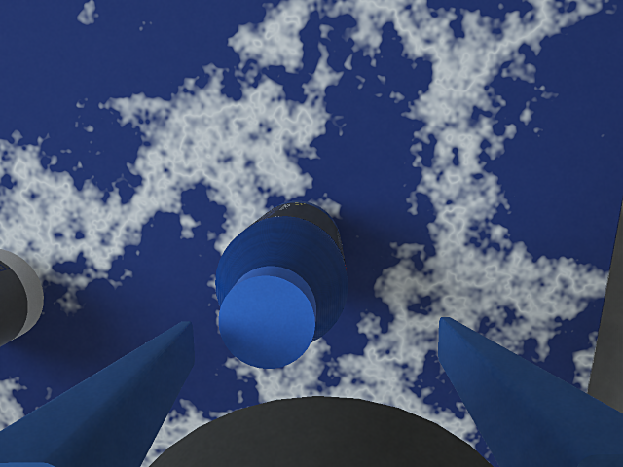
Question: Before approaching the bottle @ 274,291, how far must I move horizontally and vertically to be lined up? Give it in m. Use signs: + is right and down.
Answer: -0.012, -0.015

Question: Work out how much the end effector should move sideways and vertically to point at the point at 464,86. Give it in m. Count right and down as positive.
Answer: 0.087, -0.097

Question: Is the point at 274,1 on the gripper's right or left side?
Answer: left

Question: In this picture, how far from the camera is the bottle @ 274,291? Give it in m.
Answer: 0.132

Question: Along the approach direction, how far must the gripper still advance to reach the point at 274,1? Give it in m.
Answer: 0.141

